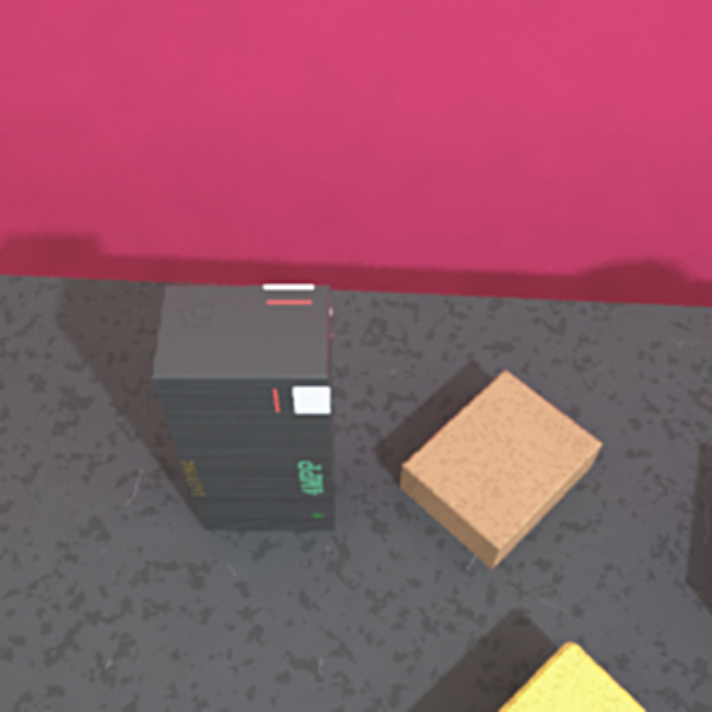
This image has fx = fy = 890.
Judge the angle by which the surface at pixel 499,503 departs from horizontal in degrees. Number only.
0
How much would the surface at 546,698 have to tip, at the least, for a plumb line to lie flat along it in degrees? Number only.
90
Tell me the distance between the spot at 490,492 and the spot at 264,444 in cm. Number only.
10.6
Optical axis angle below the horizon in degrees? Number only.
57
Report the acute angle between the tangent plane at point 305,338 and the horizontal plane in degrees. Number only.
0
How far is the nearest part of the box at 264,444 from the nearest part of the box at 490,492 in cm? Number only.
2.9
